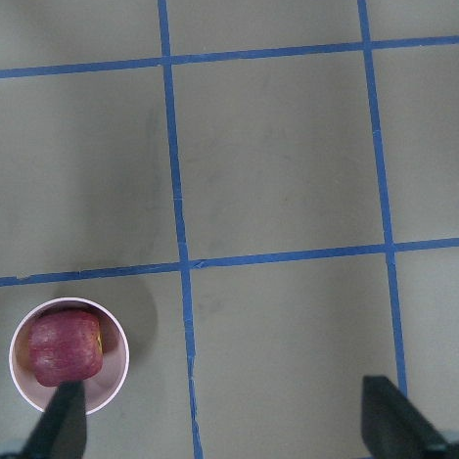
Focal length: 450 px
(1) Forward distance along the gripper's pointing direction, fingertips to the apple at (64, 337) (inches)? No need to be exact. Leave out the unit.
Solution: 11
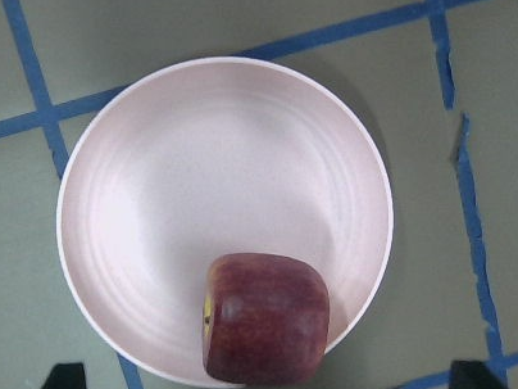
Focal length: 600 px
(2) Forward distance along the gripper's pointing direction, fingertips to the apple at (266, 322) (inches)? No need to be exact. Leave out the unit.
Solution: 6
